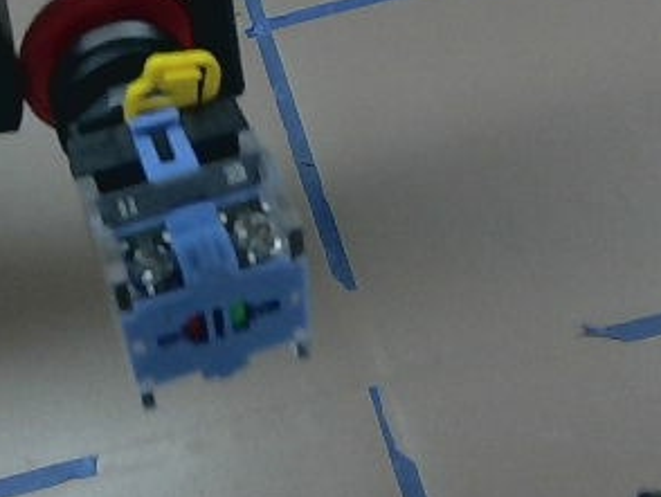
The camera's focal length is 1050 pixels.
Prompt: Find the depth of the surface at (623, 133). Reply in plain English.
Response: The surface at (623, 133) has a depth from the camera of 57.1 cm.

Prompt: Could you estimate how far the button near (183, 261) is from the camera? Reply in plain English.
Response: The button near (183, 261) has a depth from the camera of 17.9 cm.

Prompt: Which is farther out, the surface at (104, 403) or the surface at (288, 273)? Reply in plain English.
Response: Looking at the surface at (104, 403) and the surface at (288, 273), the one further back is the surface at (104, 403).

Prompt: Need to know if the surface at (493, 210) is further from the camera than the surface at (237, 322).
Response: yep

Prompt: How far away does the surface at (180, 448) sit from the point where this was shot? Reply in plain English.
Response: The z-distance from the camera to the surface at (180, 448) is 49.6 cm.

